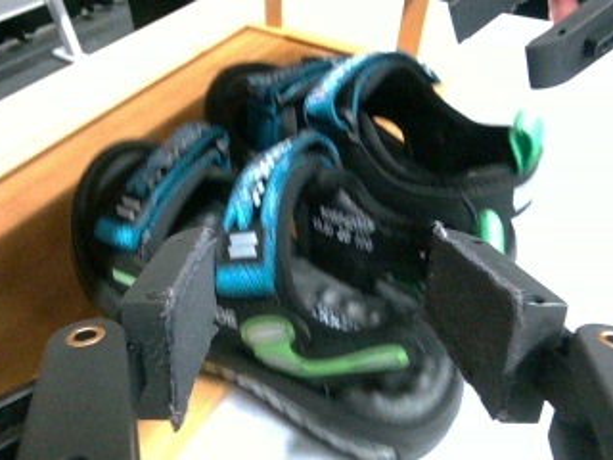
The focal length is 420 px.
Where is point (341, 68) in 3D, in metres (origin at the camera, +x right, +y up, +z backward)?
(0.015, 0.068, -0.175)

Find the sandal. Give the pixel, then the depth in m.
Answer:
(301,317), 0.141 m

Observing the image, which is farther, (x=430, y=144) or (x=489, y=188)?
(x=430, y=144)

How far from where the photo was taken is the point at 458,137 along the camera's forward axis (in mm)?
184

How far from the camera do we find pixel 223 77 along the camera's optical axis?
0.767 ft

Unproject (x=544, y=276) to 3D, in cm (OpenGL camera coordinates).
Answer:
(12.8, -2.5, -22.9)

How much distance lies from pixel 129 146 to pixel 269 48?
24.0 centimetres

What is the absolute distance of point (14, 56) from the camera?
1.94 m

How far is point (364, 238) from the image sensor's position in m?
0.17

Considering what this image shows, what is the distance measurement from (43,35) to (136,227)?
8.291 ft

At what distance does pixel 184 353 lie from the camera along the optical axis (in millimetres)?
76

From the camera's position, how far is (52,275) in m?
0.22

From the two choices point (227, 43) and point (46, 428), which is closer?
point (46, 428)

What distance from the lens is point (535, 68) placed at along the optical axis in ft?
0.55

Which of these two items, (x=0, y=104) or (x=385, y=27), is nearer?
(x=0, y=104)

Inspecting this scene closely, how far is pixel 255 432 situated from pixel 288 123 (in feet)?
0.46

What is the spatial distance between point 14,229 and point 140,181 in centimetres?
13.1

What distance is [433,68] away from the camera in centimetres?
36.9
